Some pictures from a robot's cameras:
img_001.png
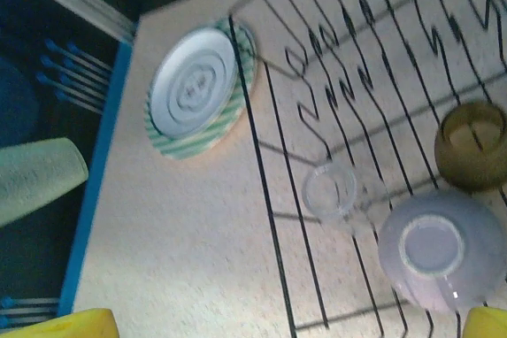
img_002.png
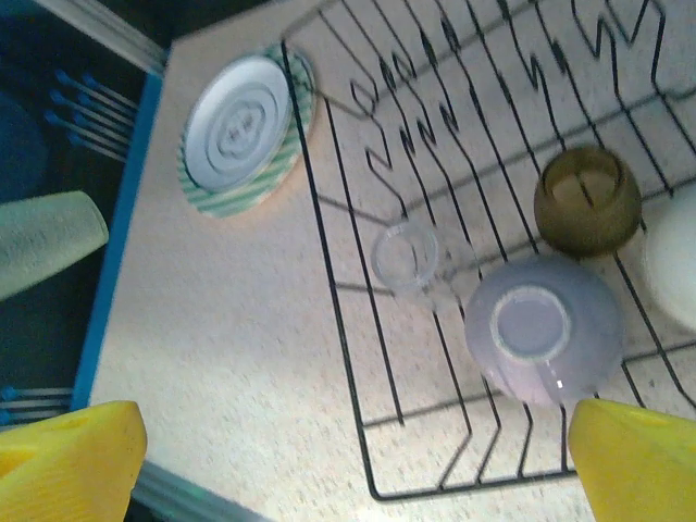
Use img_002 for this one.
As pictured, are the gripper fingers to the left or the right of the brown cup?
left
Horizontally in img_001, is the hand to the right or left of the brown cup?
left
